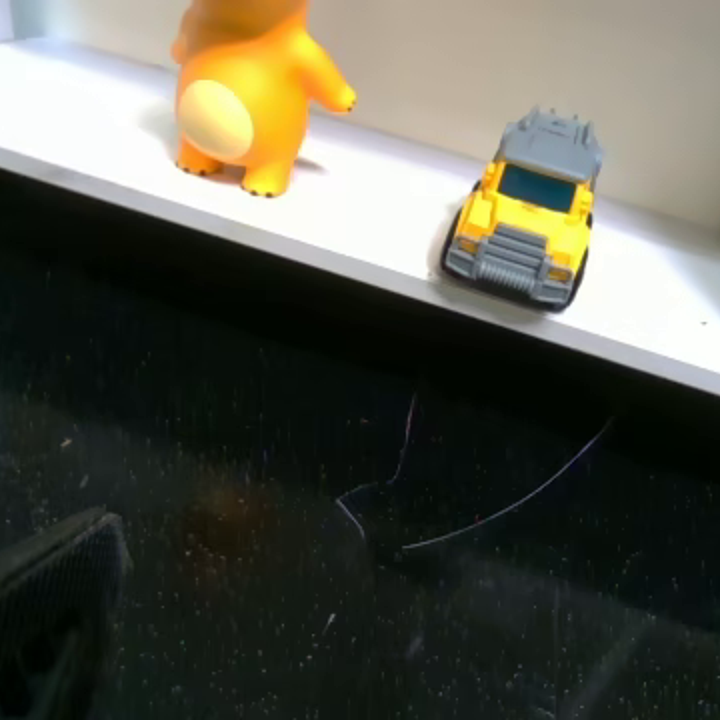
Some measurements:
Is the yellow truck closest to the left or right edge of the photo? right
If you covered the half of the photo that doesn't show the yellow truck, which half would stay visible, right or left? right
